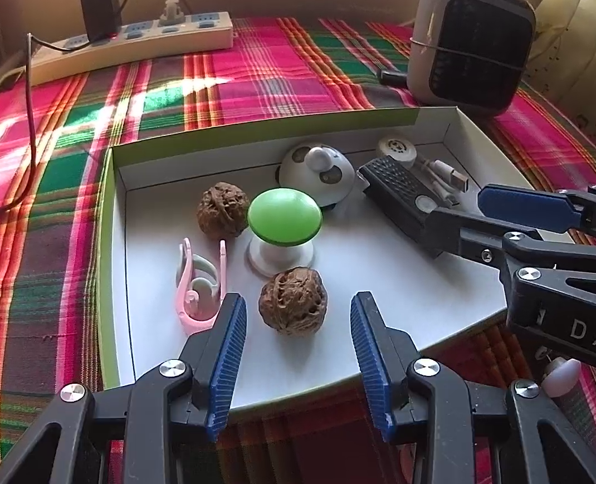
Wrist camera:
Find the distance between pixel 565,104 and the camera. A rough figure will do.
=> Approximately 56 cm.
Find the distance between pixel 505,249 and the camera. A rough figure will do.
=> Approximately 10 cm.
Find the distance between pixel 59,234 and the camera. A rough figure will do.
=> Approximately 17 cm.
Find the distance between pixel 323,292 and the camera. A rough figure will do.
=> Approximately 14 cm.
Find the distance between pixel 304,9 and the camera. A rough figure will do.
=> Approximately 45 cm.
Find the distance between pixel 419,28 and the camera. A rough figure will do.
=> Approximately 24 cm.
